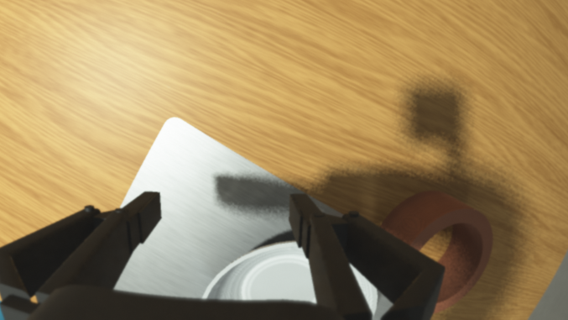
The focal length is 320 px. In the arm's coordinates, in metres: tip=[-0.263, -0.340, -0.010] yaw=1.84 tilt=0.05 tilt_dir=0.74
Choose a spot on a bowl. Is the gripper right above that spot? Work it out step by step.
Bowl: at (274, 277)
Spot straight below the gripper: (228, 172)
Offset right in the picture ≈ 0.036 m
Offset up in the picture ≈ -0.091 m
Picture right, in the arm's axes = (cos(yaw), sin(yaw)) = (cos(1.84), sin(1.84)) = (-0.266, 0.964)
Picture up, in the arm's axes = (-sin(yaw), cos(yaw)) = (-0.964, -0.266)
Move = offset right * picture right + offset up * picture up = 0.036 * (-0.266, 0.964) + (-0.091) * (-0.964, -0.266) = (0.078, 0.059) m
Goal = tip + move = (-0.263, -0.340) + (0.078, 0.059) = (-0.185, -0.281) m
Distance to move = sqrt(0.078^2 + 0.059^2) = 0.098 m
Lined up (within 0.02 m)? 0.098 >= 0.02, so no
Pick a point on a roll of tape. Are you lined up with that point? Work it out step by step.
Roll of tape: at (462, 245)
Spot straight below the gripper: (228, 172)
Offset right in the picture ≈ 0.209 m
Offset up in the picture ≈ -0.072 m
Picture right, in the arm's axes = (cos(yaw), sin(yaw)) = (cos(1.84), sin(1.84)) = (-0.266, 0.964)
Picture up, in the arm's axes = (-sin(yaw), cos(yaw)) = (-0.964, -0.266)
Move = offset right * picture right + offset up * picture up = 0.209 * (-0.266, 0.964) + (-0.072) * (-0.964, -0.266) = (0.014, 0.221) m
Goal = tip + move = (-0.263, -0.340) + (0.014, 0.221) = (-0.249, -0.119) m
Distance to move = sqrt(0.014^2 + 0.221^2) = 0.221 m
Lined up (within 0.02 m)? 0.221 >= 0.02, so no
